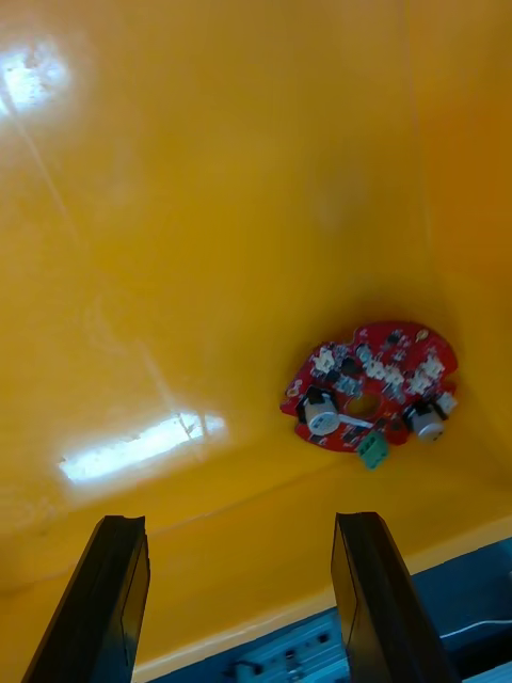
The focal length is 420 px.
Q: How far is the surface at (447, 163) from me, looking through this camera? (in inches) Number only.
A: 6.8
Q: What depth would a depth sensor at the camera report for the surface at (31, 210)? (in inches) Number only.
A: 6.5
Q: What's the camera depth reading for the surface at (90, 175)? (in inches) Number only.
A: 6.4
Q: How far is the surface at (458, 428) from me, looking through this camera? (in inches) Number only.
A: 9.0
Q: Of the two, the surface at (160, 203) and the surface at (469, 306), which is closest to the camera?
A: surface at (160, 203)
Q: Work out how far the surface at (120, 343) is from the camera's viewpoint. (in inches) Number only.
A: 7.7
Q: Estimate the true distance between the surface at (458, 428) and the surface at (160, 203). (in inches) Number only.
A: 7.6
